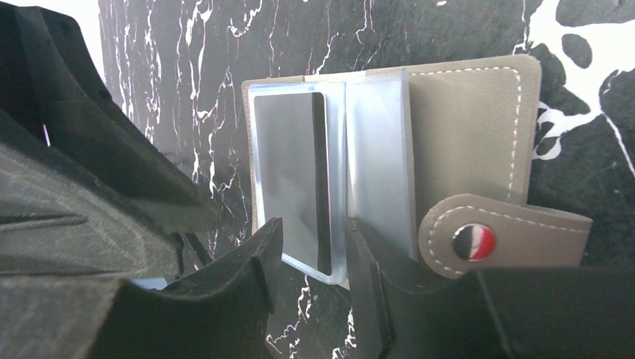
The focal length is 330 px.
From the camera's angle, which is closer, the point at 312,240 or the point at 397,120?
the point at 397,120

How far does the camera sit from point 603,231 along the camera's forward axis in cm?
8.6

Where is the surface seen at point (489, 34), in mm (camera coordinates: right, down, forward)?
(52, -45, 98)

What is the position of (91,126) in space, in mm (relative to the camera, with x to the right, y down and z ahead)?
(-101, -25, 143)

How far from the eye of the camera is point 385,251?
0.098 m

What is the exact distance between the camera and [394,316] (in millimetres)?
64

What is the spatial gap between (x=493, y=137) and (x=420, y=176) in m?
0.028

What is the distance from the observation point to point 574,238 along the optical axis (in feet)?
0.270

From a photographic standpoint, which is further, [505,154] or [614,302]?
[505,154]

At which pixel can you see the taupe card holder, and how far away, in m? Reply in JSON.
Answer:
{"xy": [464, 134], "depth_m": 0.106}

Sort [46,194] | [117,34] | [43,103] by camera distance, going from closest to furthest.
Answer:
[46,194]
[43,103]
[117,34]

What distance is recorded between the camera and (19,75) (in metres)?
0.134

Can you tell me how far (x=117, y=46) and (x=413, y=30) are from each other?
46.3 centimetres

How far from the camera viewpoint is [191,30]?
253 millimetres

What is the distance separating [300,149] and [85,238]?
9.1 centimetres

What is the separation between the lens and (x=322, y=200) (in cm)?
14.9

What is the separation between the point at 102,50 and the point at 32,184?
0.530m

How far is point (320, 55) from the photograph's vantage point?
5.99 inches
